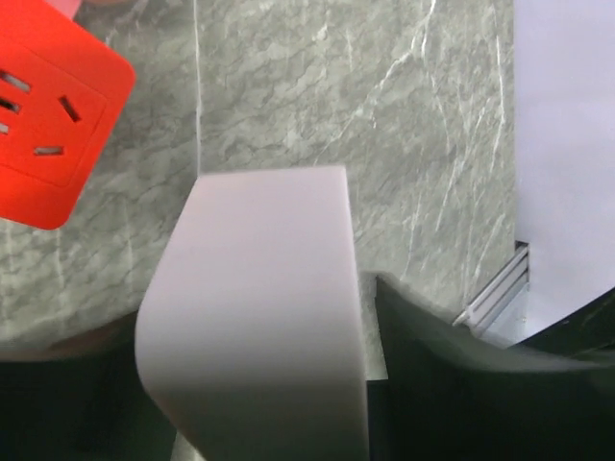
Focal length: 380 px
(1) Camera-wise, the surface at column 602, row 128 or the surface at column 328, row 334, which is closer?
Solution: surface at column 328, row 334
(2) Who's closer to the camera, the surface at column 168, row 90 or the surface at column 254, row 310?
Solution: surface at column 254, row 310
(3) Need to know if the surface at column 229, row 251 is further from the camera than the surface at column 184, row 31.
Solution: No.
(4) Could you estimate how far the surface at column 13, row 71 is from the camera in mm?
Solution: 97
(5) If I drew a straight line from the surface at column 602, row 128 to the surface at column 229, row 251, how long would it be in mm?
Solution: 511
(6) Distance from the surface at column 328, row 334 to the surface at column 168, row 90 in mm?
Solution: 183
